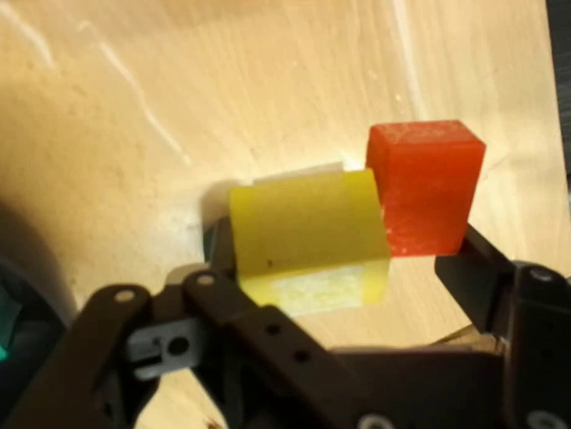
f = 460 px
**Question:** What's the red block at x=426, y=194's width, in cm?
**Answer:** 3.0 centimetres

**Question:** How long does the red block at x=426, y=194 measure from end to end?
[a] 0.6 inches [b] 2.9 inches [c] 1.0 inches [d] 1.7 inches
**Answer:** [d]

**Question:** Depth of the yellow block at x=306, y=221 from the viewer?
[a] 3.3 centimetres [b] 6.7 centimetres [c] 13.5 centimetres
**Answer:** [c]

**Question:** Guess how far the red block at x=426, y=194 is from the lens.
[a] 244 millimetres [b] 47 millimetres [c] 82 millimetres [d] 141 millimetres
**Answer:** [d]

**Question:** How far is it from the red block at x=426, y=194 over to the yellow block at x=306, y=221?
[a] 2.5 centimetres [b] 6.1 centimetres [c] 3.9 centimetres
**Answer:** [c]

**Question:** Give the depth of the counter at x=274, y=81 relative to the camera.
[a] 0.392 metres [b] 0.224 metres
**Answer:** [b]

